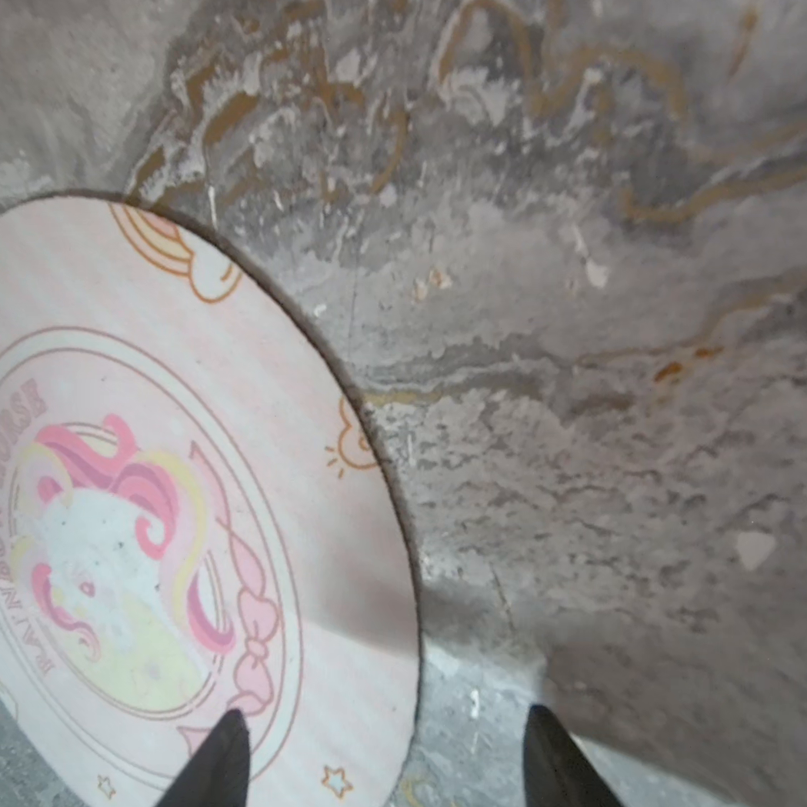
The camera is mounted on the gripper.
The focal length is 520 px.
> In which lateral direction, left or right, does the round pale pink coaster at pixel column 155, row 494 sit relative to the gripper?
Left
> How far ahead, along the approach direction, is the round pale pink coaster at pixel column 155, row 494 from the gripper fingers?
50 mm
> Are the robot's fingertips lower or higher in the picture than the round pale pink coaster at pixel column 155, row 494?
Lower
